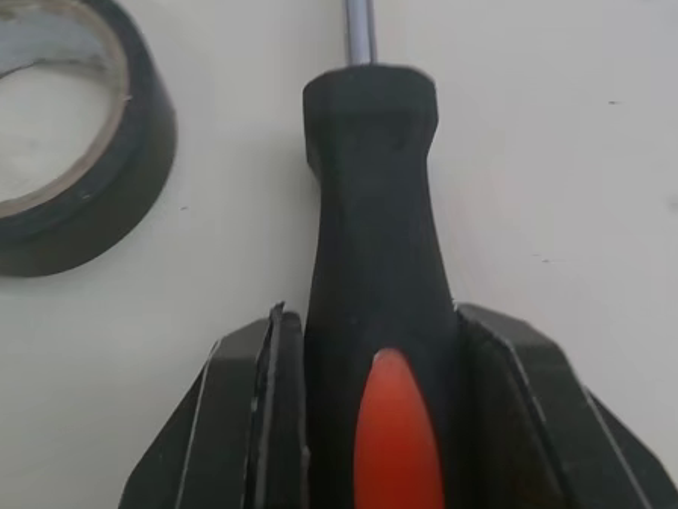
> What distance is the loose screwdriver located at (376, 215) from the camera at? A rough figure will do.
The loose screwdriver located at (376, 215) sits about 87 mm away.
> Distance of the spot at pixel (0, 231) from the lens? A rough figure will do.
91 mm.
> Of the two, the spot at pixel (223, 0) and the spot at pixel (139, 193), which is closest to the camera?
The spot at pixel (139, 193) is the nearer one.
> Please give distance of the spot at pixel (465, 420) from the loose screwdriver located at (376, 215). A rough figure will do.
Around 31 mm, point to point.
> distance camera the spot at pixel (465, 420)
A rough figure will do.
The spot at pixel (465, 420) sits about 79 mm away.
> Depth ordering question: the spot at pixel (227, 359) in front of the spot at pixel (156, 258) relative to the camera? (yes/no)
Yes
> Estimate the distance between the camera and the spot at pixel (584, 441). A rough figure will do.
Looks like 62 mm.
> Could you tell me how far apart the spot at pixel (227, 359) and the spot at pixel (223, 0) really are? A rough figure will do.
Close to 81 mm.
